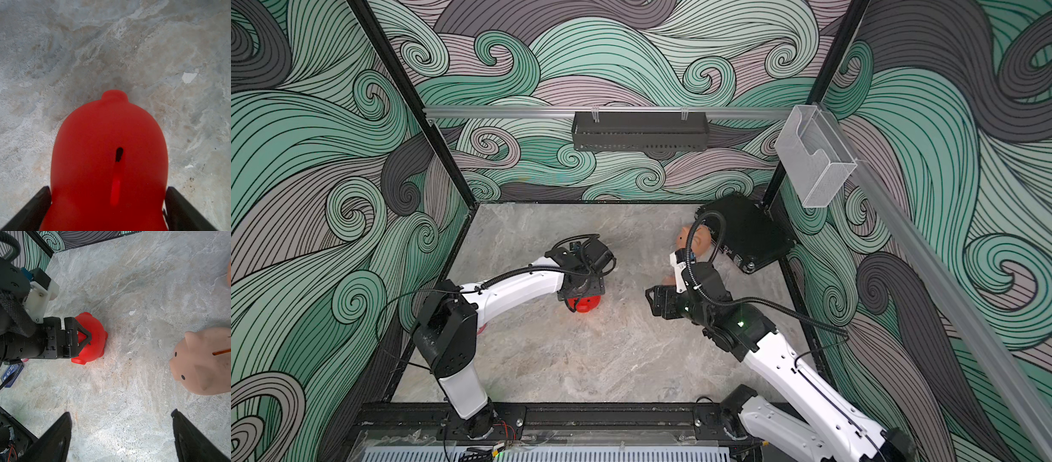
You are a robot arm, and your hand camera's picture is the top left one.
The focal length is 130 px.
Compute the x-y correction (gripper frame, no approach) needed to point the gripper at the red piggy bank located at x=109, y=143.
0.2cm to the right / 3.2cm up.
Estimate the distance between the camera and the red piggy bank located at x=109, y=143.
Approx. 9.0cm.
